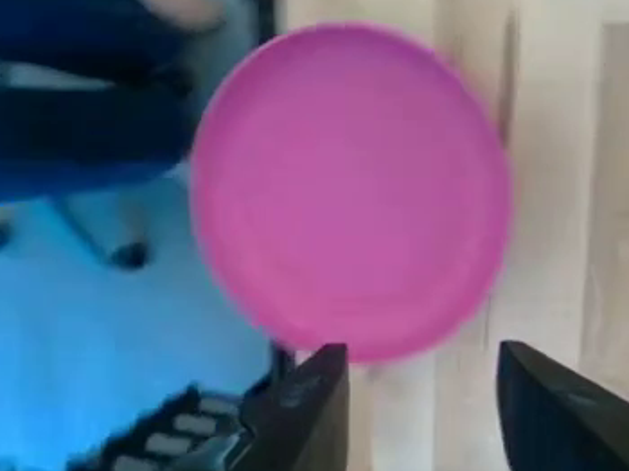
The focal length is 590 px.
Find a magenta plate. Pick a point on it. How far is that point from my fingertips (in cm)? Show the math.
Where the fingertips would meet: at (430, 370), depth ≈ 10.9 cm
Magenta plate: at (351, 191), depth ≈ 35.6 cm
Forward = object depth − fingertip depth = 35.6 − 10.9 = 24.7 cm
Right of the fingertips ≈ -2.4 cm
Down from the fingertips ≈ -6.6 cm
Straight-line distance = √(forward² + right² + down²) = √(24.7² + (-2.4)² + (-6.6)²) = 25.7 cm
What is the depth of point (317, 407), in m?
0.075
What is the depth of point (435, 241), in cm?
34.5
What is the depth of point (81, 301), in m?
1.228
